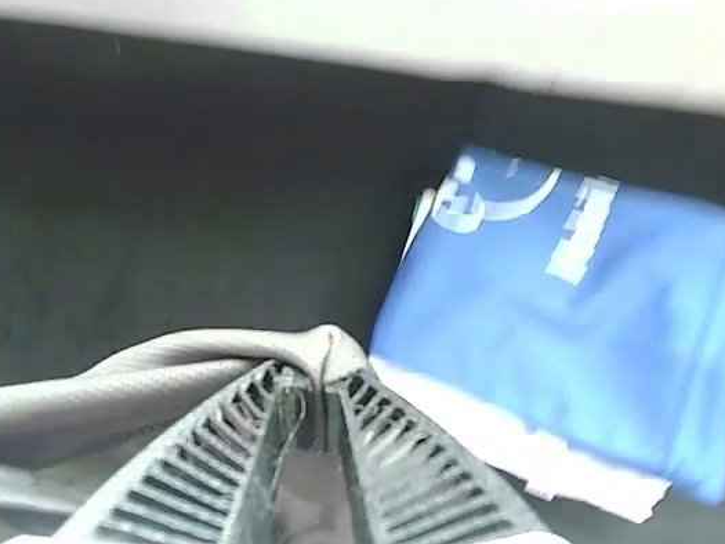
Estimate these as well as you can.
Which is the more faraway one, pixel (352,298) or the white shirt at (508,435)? pixel (352,298)
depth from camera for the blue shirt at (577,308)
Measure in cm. roughly 36.6 centimeters
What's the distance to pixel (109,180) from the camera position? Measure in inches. roughly 17.2 inches
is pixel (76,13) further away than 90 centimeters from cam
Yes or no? no
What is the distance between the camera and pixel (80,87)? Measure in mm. roughly 470 millimeters
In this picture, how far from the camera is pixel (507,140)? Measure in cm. roughly 48.4 centimeters
